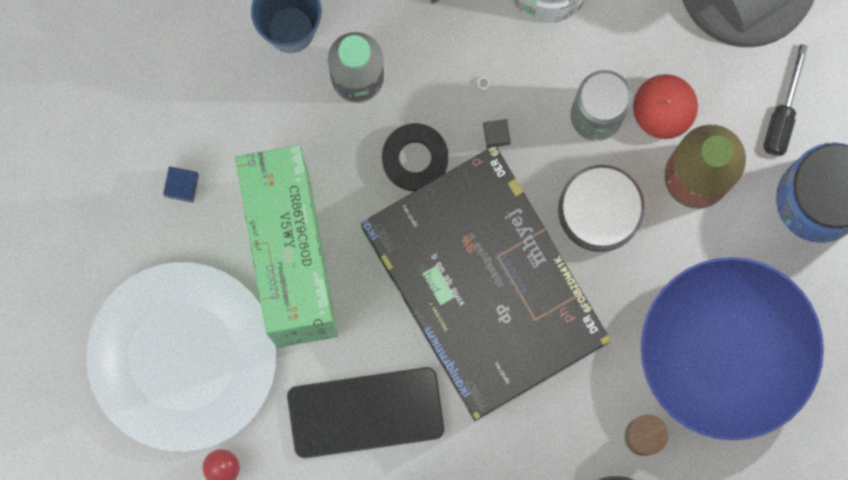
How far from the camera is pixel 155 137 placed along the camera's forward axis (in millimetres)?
2980

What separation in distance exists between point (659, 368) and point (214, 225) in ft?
1.531

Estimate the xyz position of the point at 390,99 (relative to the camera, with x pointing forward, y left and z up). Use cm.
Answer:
(298.5, 3.4, 14.1)

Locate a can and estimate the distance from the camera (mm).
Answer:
[600,105], 2849 mm

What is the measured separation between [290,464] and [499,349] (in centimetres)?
24.4

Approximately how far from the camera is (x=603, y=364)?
296.0 centimetres

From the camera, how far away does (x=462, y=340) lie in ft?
9.495

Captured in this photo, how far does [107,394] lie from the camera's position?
2.942 metres

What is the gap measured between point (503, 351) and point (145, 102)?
17.48 inches

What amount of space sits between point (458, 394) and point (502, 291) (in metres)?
0.125

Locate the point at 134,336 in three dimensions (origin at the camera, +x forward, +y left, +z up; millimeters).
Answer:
(2957, 289, -96)

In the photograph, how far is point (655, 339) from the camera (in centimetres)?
293.5

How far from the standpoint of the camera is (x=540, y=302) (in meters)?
2.898

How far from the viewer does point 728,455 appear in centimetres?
295.2

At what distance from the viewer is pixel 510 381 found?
289.0cm

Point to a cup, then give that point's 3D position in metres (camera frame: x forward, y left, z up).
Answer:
(287, 22), at (2.987, 0.137, 0.219)
